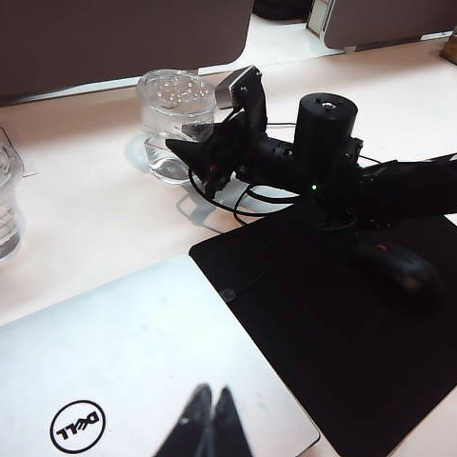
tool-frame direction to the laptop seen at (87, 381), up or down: Down.
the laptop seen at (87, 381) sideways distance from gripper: 13.4 cm left.
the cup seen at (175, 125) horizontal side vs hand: Left.
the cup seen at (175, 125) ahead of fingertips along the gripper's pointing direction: 42.2 cm.
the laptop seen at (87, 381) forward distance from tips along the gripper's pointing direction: 19.0 cm.
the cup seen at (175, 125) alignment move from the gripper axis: 8.7 cm left and 5.5 cm down.
